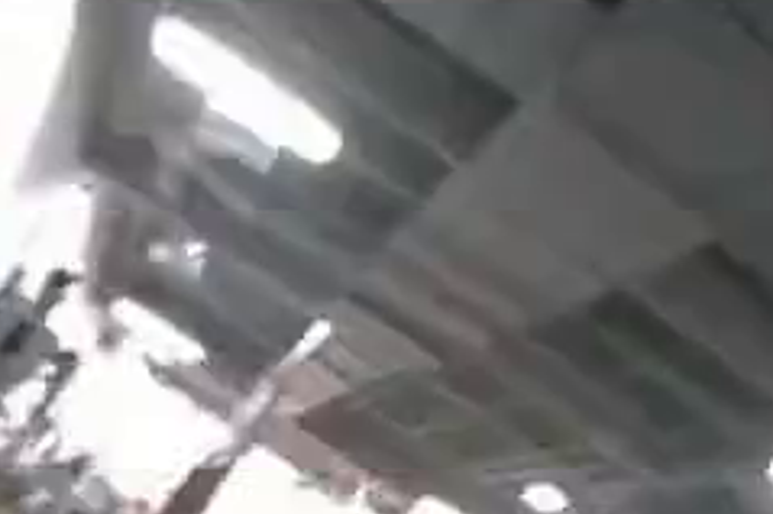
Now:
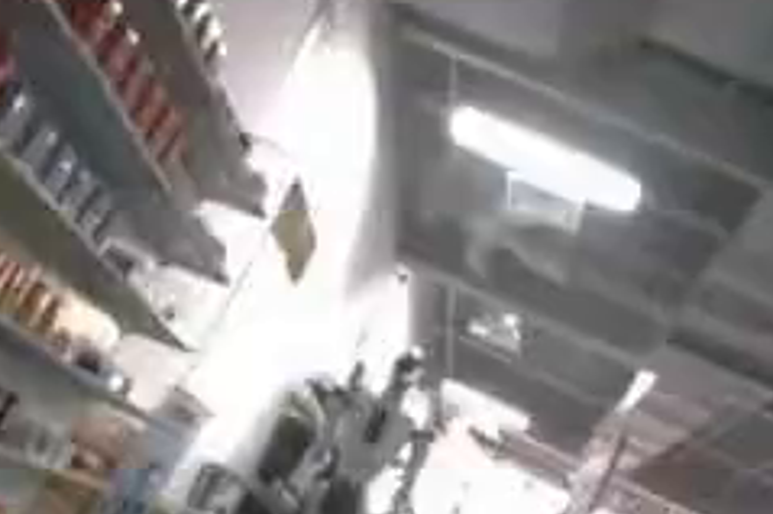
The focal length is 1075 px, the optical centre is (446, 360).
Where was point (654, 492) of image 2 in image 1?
[320, 441]
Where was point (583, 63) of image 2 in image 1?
[300, 3]
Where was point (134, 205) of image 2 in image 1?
out of view
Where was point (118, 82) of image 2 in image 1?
out of view
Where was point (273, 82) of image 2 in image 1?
out of view
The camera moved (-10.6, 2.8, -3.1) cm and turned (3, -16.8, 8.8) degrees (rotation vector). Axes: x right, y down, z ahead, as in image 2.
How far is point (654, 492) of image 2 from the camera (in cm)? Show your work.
Same point in image 1: (320, 441)
Lens distortion: small
Without the rotation = (320, 441) rotated by (-3, 16.8, -8.8) degrees = (655, 493)
Shift in x = 655 - 654 = 1 px, too small to triangulate
Depth by eye ~ 982.8 cm
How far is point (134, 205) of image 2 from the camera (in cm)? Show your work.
Same point in image 1: out of view, so can't triangulate
Depth by eye ~ 377.5 cm
